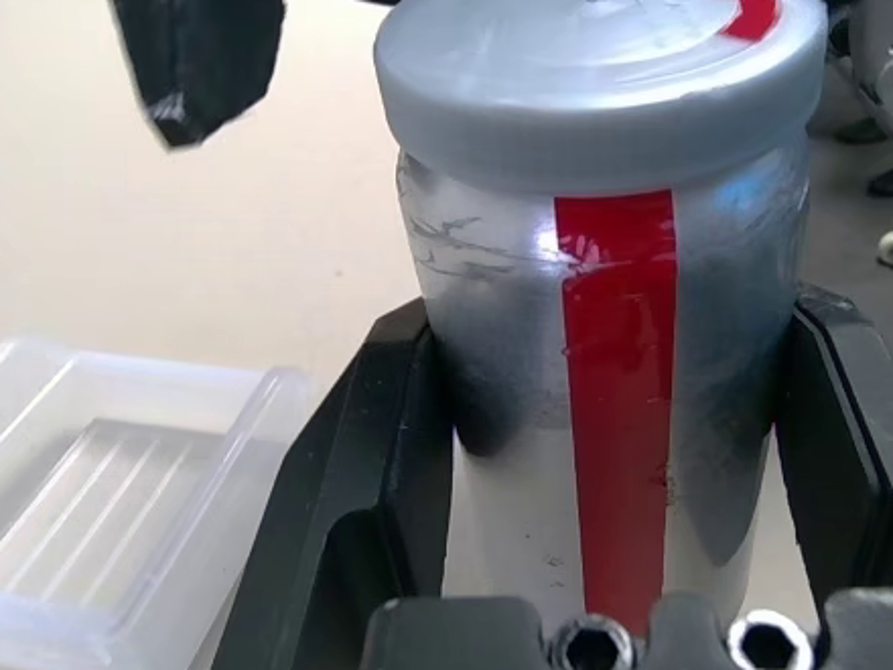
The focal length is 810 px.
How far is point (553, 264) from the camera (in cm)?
8.3
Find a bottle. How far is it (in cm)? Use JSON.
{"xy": [603, 301], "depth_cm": 8.5}
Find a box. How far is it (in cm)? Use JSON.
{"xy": [84, 502], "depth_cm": 26.0}
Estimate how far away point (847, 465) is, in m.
0.087
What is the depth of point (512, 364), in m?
0.094
